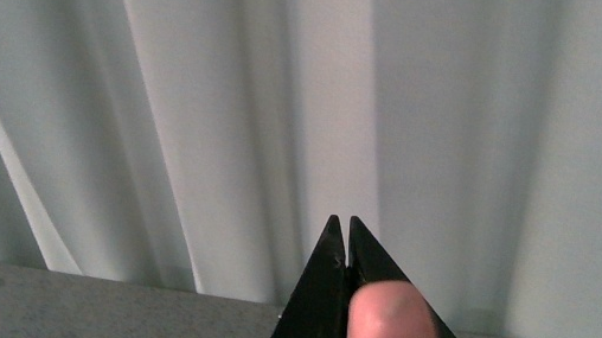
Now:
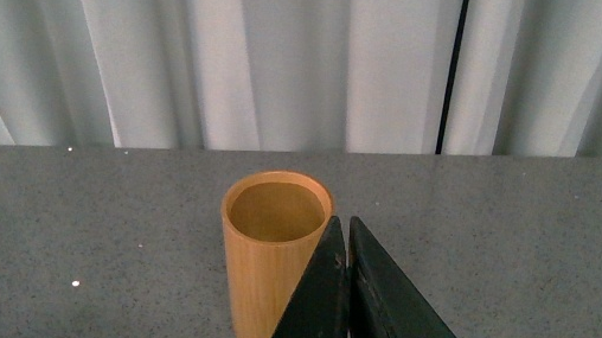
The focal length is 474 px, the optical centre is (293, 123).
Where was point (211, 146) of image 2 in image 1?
hidden
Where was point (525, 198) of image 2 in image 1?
out of view
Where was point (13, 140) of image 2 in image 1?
[81, 271]
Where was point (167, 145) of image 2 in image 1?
[261, 298]
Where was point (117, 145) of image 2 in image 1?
[200, 291]
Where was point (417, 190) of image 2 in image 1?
out of view
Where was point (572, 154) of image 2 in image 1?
out of view
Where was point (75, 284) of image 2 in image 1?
out of view
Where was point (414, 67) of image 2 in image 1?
out of view
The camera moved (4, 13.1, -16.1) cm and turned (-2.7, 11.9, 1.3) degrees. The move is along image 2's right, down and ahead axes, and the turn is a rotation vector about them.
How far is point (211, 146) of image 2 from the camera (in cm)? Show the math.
Same point in image 1: hidden, so can't triangulate
Depth ~ 65.6 cm
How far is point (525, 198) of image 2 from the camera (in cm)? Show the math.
Same point in image 1: out of view, so can't triangulate
Depth ~ 54.6 cm
